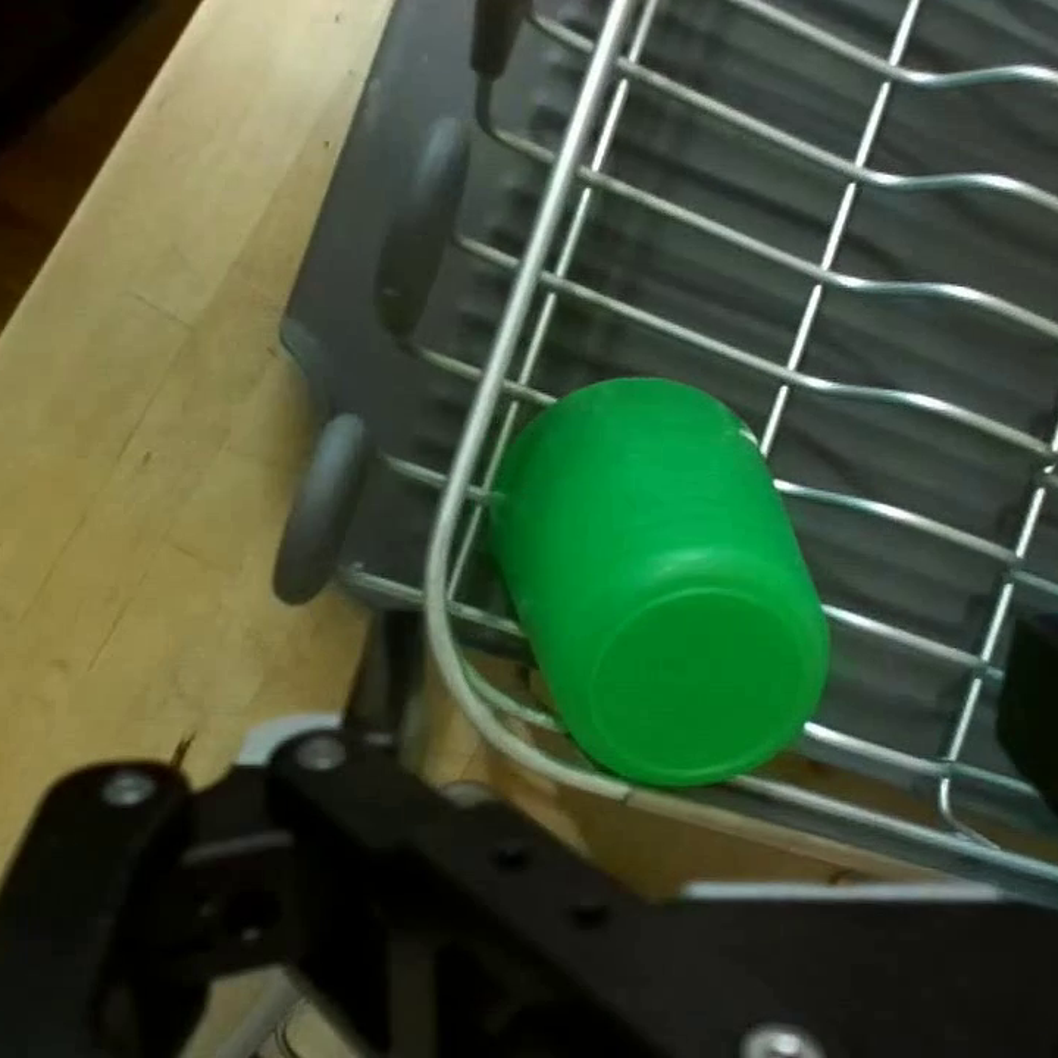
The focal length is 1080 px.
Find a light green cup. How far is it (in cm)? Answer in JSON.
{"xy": [645, 545], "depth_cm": 21.3}
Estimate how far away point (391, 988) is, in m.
0.10
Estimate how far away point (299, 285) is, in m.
0.31
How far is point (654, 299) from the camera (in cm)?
29.8
